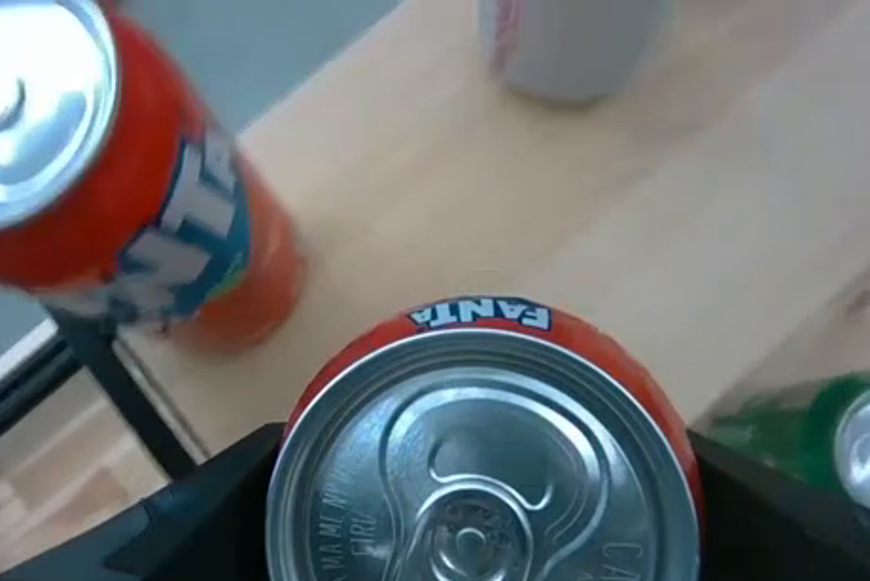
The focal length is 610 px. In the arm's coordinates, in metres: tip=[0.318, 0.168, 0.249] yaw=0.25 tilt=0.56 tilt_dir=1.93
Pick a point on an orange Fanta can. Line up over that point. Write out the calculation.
Orange Fanta can: pixel (483, 511)
Where the gripper would land: (478, 453)
Error right in the picture ≈ 0.000 m
Error up in the picture ≈ -0.009 m
Picture right, in the arm's axes = (cos(yaw), sin(yaw)) = (cos(0.25), sin(0.25)) = (0.969, 0.247)
Picture up, in the arm's axes = (-sin(yaw), cos(yaw)) = (-0.247, 0.969)
Move = error right × picture right + error up × picture up = 0.000 × (0.969, 0.247) + (-0.009) × (-0.247, 0.969) = (0.002, -0.009) m
Target = tip + move = (0.318, 0.168) + (0.002, -0.009) = (0.320, 0.159) m
Distance to move = √(0.002² + (-0.009)²) = 0.009 m
Lined up before moving (within 0.02 m)? 0.009 < 0.02, so yes
